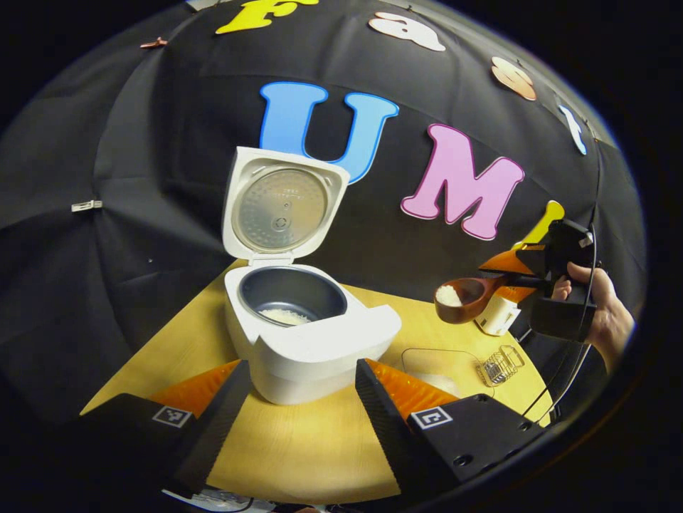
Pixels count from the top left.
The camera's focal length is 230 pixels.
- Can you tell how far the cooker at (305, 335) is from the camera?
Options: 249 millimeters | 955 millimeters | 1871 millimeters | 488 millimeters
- 249 millimeters
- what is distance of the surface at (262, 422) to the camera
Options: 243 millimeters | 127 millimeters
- 243 millimeters
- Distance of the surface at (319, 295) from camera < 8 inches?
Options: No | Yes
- No
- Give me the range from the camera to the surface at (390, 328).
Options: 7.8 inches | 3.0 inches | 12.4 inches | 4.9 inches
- 12.4 inches
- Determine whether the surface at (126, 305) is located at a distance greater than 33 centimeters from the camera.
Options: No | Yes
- Yes
